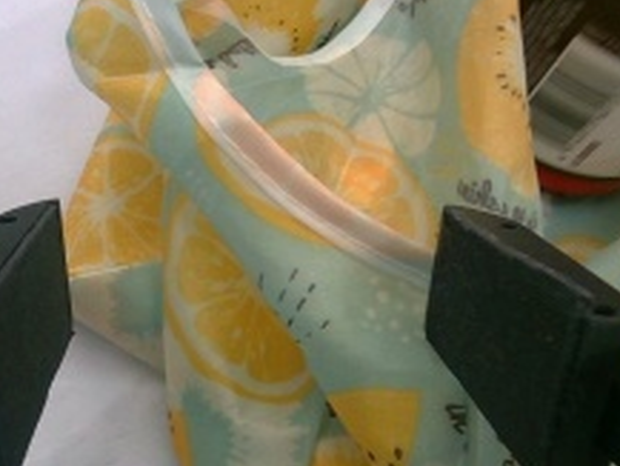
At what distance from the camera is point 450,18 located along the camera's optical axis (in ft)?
0.475

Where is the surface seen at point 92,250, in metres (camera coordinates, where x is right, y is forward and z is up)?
(-0.048, 0.130, -0.004)

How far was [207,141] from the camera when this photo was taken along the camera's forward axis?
10.6 centimetres

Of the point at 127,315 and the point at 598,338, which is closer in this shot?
the point at 598,338

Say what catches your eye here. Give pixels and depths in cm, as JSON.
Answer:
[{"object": "bag", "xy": [290, 275], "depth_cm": 10.7}]

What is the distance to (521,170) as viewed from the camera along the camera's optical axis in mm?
116

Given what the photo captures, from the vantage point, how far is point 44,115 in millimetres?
174

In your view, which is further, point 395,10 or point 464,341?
point 395,10

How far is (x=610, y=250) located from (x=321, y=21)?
90 millimetres

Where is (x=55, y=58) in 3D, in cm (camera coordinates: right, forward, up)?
(-8.0, 18.7, 5.5)

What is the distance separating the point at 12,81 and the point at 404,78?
11.5 cm

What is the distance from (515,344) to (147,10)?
8.3cm

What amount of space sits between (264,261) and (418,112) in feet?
0.188

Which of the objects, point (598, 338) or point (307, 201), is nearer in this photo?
point (598, 338)

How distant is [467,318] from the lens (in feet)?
0.308

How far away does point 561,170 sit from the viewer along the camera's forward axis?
184mm

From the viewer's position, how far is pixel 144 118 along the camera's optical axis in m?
0.108

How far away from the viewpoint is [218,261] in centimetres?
12.1
